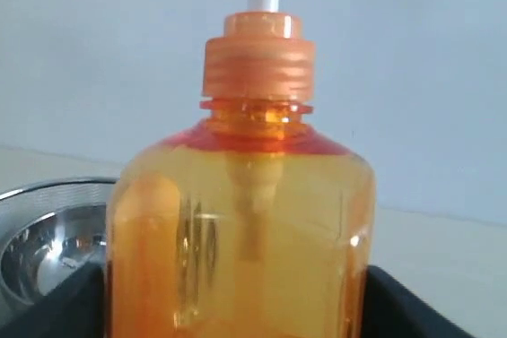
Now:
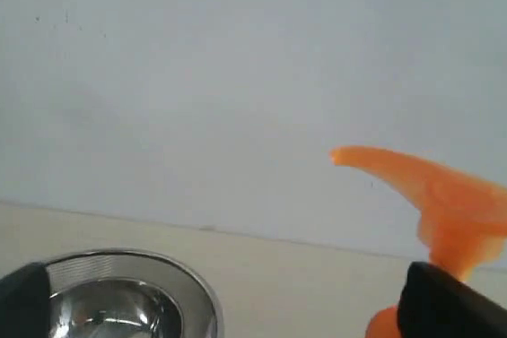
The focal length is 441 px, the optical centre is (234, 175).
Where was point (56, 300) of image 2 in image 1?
[49, 222]
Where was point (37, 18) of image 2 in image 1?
out of view
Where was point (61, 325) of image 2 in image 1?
[54, 245]
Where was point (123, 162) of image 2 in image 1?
[109, 104]
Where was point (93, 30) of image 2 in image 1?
out of view
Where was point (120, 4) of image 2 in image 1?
out of view
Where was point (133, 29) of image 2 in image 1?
out of view
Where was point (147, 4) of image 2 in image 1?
out of view
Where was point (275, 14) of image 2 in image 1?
out of view
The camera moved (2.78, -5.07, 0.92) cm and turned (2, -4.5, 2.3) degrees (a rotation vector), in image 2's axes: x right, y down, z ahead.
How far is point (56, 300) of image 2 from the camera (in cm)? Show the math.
In image 1: (49, 222)
Lens distortion: small
Corrected for the turn = (49, 222) rotated by (-2, 4.5, -2.3) degrees = (90, 243)
Shift in y = 243 - 300 = -57 px
Pixels from centre = 243 - 175 = 68 px
Depth = (focal length * move down - pixels from centre * move ahead) / shift = (441 * (-5.07) - 68 * 0.92) / (-57) = (-2235.87 - 62.56) / (-57) = -2298.43 / (-57) = 40.3 cm
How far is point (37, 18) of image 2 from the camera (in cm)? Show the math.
In image 1: out of view, so can't triangulate
Depth by eye ≈ 52.5 cm
